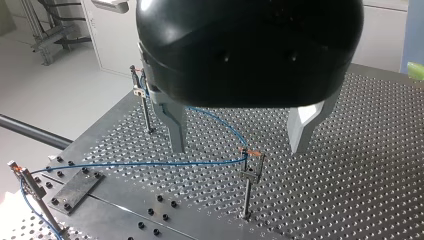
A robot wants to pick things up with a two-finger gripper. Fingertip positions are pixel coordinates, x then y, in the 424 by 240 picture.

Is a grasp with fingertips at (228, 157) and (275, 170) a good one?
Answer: Yes

